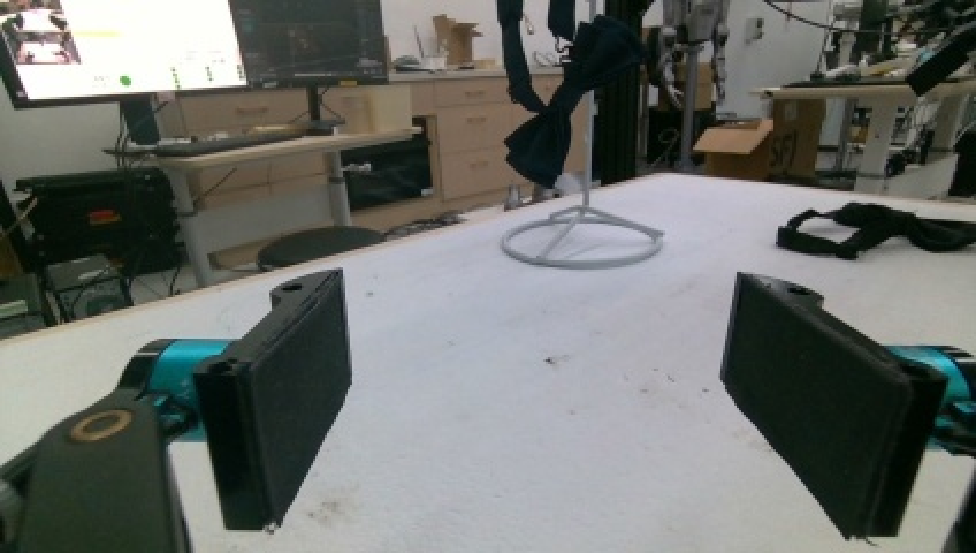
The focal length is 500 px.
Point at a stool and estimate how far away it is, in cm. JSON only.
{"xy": [302, 247], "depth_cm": 121.2}
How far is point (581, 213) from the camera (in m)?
0.433
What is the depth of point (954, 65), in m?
0.397
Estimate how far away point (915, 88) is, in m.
0.409
